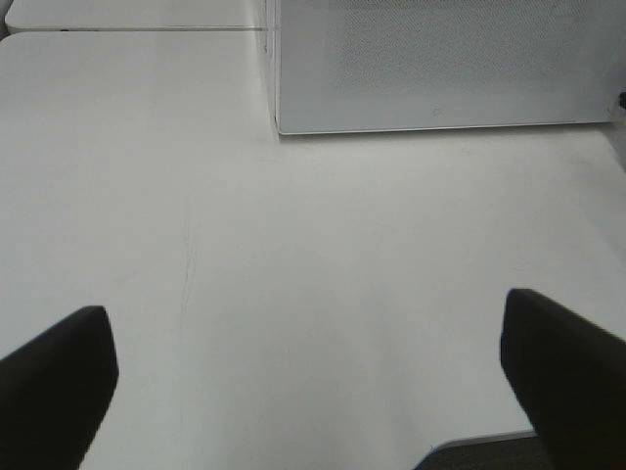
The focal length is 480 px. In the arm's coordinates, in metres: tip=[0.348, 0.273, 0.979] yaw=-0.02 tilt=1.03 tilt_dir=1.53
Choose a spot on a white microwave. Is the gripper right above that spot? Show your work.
White microwave: at (440, 59)
Where the gripper would land: below the picture
Offset right in the picture ≈ 0.134 m
Offset up in the picture ≈ 0.356 m
Picture right, in the arm's axes = (cos(yaw), sin(yaw)) = (cos(-0.02), sin(-0.02)) = (1.000, -0.020)
Picture up, in the arm's axes = (-sin(yaw), cos(yaw)) = (0.020, 1.000)
Move = offset right · picture right + offset up · picture up = 0.134 · (1.000, -0.020) + 0.356 · (0.020, 1.000) = (0.141, 0.353) m
Goal = tip + move = (0.348, 0.273) + (0.141, 0.353) = (0.489, 0.626) m
Length of the move = √(0.141² + 0.353²) = 0.380 m
Lined up (within 0.02 m)? 0.380 ≥ 0.02, so no
